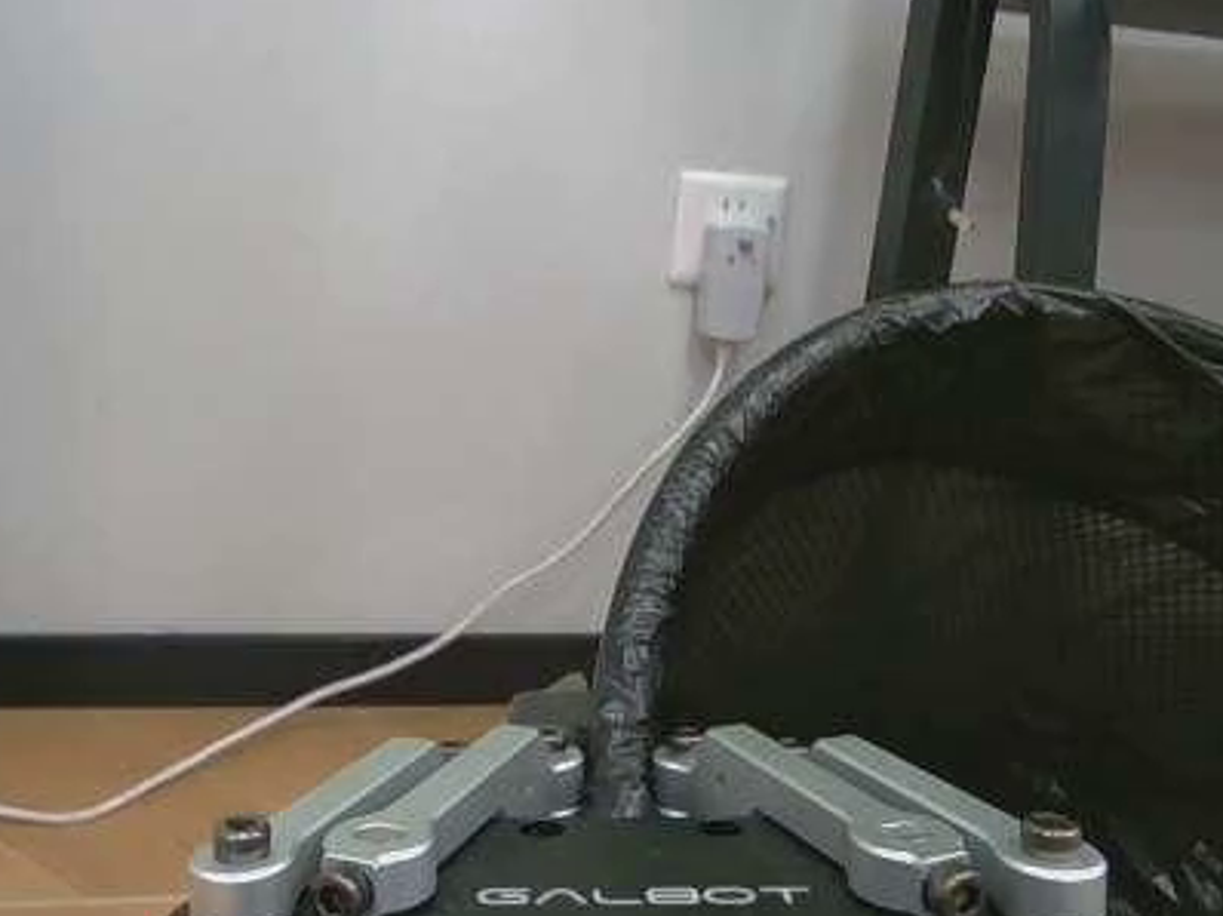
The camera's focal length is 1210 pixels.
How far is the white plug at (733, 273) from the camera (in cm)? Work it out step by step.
True span ≈ 8.6 cm
Edges: (726, 339), (739, 223)
Apparent span = √((739 - 726)² + (339 - 223)²) = 117 px
Depth = focal length · true span / apparent span = 1210 · 8.6 / 117 = 88.9 cm
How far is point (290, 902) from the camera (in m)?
0.133
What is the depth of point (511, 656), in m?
0.974
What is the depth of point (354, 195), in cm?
85.7
